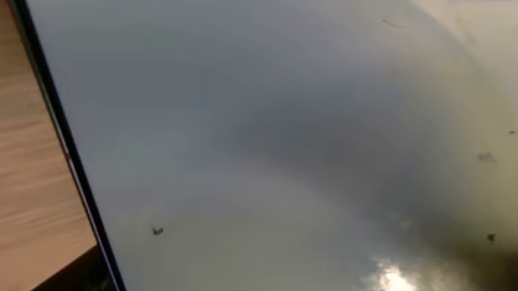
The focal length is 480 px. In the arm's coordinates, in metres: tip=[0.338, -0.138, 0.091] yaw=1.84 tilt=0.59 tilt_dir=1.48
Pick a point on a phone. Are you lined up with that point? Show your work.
Phone: pixel (371, 75)
Spot straight below the gripper: (301, 268)
Gap right in the picture: about 0.006 m
Gap up in the picture: about 0.049 m
Picture right, in the arm's axes = (cos(yaw), sin(yaw)) = (cos(1.84), sin(1.84)) = (-0.266, 0.964)
Picture up, in the arm's axes = (-sin(yaw), cos(yaw)) = (-0.964, -0.266)
Move = gap right * picture right + gap up * picture up = 0.006 * (-0.266, 0.964) + 0.049 * (-0.964, -0.266) = (-0.049, -0.007) m
Target = tip + move = (0.338, -0.138) + (-0.049, -0.007) = (0.289, -0.145) m
Distance to move = sqrt((-0.049)^2 + (-0.007)^2) = 0.049 m
Lined up (within 0.02 m)? 0.049 >= 0.02, so no
